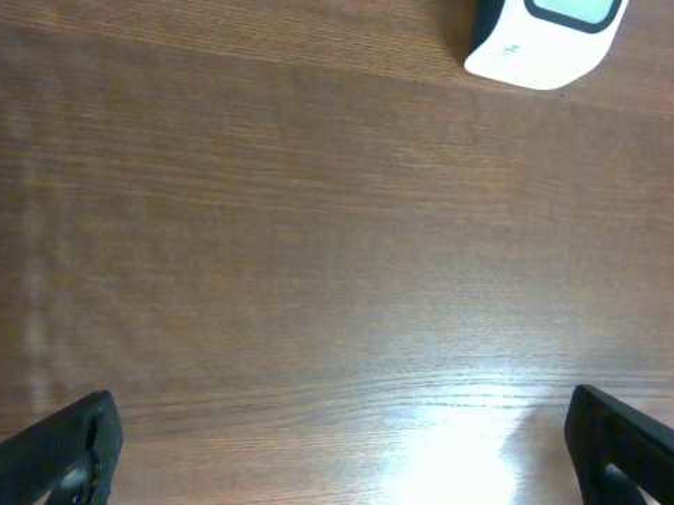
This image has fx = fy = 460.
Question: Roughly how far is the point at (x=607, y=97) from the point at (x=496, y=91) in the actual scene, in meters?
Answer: 0.109 m.

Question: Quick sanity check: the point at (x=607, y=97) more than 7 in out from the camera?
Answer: Yes.

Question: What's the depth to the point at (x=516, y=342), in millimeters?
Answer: 396 mm.

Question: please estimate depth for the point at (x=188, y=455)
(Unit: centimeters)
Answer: 34.5 cm.

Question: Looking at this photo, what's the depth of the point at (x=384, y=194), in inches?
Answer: 14.0 in.

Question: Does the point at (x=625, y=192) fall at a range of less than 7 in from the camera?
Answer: No.

